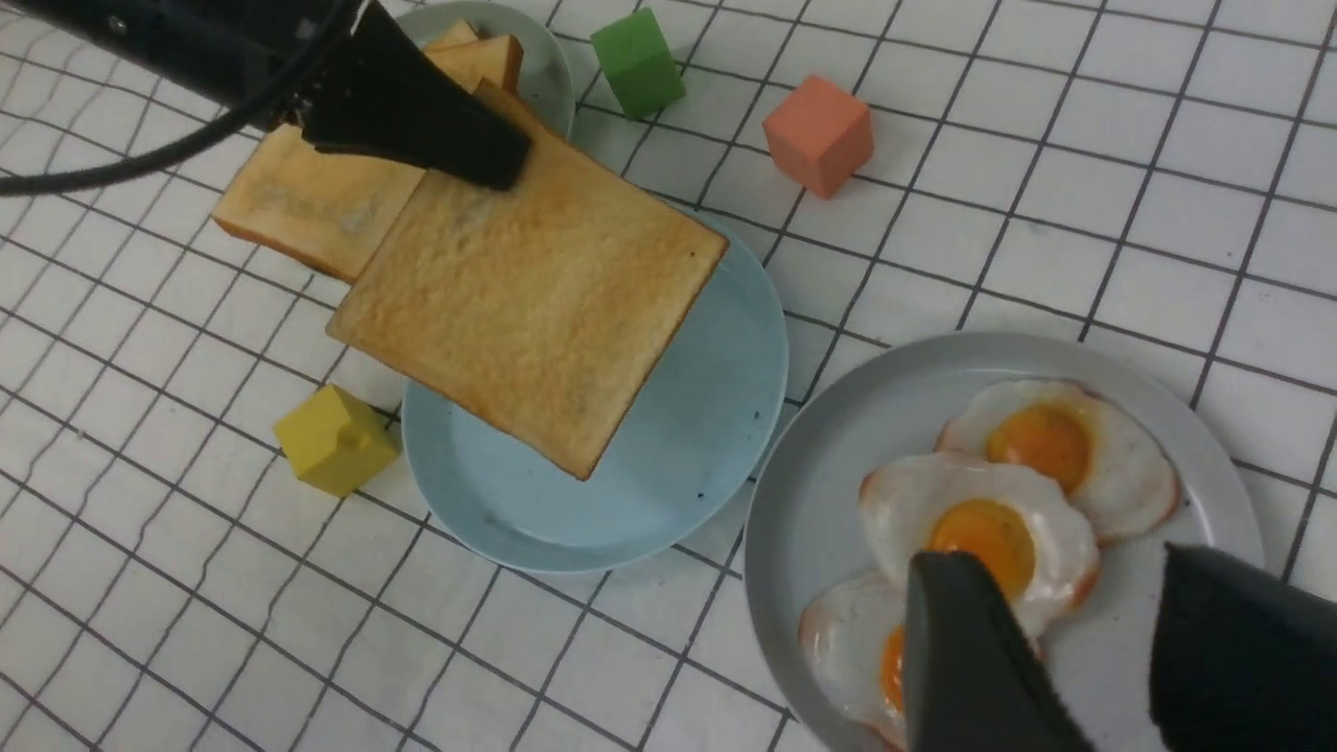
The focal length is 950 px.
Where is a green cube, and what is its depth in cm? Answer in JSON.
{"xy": [637, 63], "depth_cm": 48.4}
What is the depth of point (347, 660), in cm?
43.3
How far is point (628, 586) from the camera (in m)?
0.409
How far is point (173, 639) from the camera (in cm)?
46.4
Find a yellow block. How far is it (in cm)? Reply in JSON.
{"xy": [333, 438], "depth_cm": 44.2}
